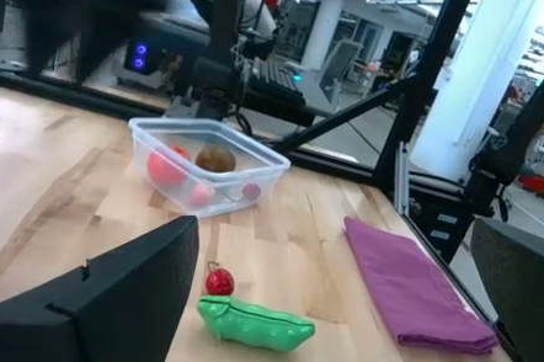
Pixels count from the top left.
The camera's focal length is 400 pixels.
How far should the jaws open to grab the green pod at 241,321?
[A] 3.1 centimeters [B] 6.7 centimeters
A

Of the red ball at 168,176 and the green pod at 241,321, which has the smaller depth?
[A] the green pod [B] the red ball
A

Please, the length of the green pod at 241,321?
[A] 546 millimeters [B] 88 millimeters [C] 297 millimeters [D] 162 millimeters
B

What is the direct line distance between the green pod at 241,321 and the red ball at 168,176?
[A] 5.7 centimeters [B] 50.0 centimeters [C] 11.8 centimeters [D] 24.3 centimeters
D

